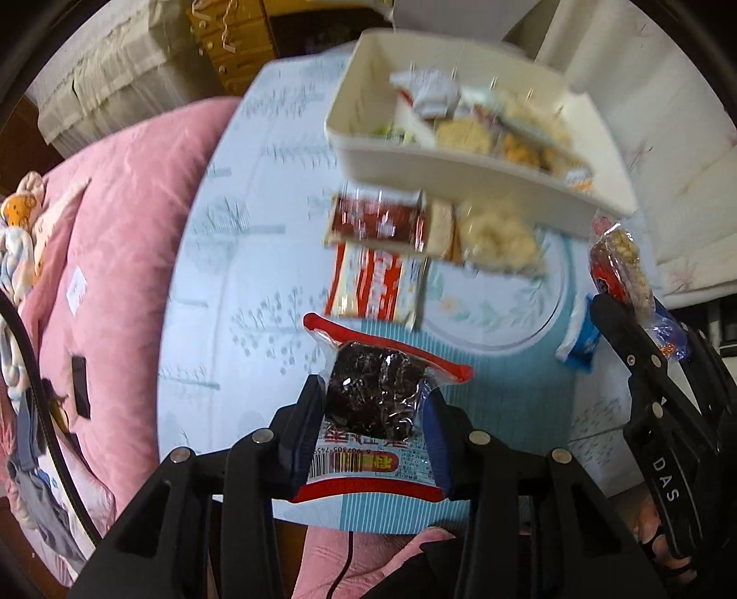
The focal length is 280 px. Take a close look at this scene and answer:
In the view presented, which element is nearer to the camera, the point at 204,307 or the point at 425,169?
the point at 425,169

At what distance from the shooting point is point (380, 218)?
237 millimetres

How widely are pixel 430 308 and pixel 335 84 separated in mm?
354

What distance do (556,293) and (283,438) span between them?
28.7 cm

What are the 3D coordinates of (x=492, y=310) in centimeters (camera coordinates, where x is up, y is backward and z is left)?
(0.1, -24.7, -11.8)

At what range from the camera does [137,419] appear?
1.237 feet

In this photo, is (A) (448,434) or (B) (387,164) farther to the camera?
(B) (387,164)

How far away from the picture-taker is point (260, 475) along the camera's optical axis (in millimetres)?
62

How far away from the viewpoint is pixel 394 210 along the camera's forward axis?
23.5cm

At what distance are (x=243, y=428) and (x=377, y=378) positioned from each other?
190 mm

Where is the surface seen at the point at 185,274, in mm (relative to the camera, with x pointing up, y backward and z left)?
(42, -265, 199)

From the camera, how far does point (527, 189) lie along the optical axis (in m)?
0.20

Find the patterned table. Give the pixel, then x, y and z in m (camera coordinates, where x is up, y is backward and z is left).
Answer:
(258, 295), at (0.016, -0.257, 0.103)

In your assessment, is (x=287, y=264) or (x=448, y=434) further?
(x=287, y=264)

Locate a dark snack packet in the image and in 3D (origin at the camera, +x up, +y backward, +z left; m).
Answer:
(373, 396), at (-0.034, -0.109, -0.003)

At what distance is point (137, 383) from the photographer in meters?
0.39

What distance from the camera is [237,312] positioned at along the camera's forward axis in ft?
0.84

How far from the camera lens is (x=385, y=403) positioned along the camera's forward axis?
4.27 inches

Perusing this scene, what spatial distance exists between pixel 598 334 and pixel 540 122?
24.5cm
